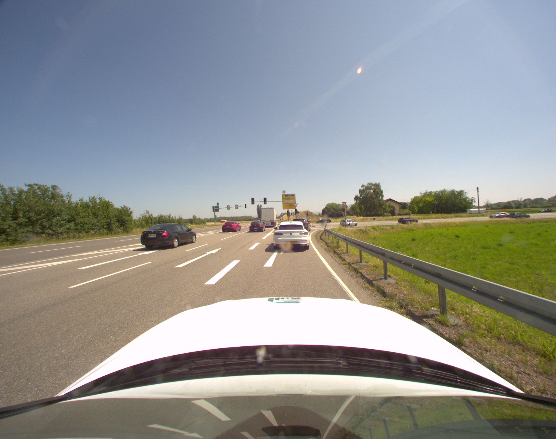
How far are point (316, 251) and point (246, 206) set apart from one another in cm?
5650

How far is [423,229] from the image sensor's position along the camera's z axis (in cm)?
3692

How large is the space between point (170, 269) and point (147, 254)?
4.47 meters

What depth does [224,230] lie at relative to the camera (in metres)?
27.1

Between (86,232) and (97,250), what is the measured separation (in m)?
14.4

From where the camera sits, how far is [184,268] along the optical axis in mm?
6746

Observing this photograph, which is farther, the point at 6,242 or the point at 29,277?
the point at 6,242

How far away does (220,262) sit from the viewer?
298 inches

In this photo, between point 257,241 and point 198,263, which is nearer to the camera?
point 198,263

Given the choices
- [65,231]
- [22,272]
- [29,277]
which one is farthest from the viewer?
[65,231]

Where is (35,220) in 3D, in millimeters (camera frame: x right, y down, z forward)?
(-20778, 149, 17558)

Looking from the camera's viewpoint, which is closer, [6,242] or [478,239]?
[6,242]

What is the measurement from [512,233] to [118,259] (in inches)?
1597

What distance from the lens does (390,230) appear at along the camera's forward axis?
34.9m

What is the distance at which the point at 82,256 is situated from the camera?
32.7 feet

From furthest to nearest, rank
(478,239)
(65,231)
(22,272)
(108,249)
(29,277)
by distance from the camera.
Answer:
1. (478,239)
2. (65,231)
3. (108,249)
4. (22,272)
5. (29,277)

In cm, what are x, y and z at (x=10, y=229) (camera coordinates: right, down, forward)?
(-2070, 85, 1587)

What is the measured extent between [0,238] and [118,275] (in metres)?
19.4

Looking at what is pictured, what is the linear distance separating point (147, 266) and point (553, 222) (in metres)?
65.7

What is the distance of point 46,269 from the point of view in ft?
23.6

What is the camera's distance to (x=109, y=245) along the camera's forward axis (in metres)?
14.7

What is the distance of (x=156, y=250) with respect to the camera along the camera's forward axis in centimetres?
1144

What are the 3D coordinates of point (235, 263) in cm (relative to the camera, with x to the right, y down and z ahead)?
(-164, 157, 730)
